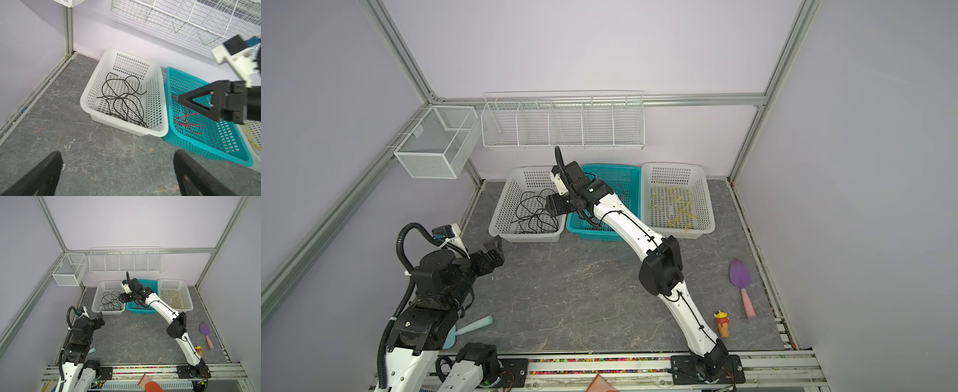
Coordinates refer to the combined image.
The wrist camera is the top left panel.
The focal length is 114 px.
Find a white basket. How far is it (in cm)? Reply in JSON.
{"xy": [89, 98], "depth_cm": 35.8}
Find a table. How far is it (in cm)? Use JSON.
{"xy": [49, 126], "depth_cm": 35.2}
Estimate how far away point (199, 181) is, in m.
0.07
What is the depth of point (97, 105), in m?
0.43
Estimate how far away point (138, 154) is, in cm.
36.9
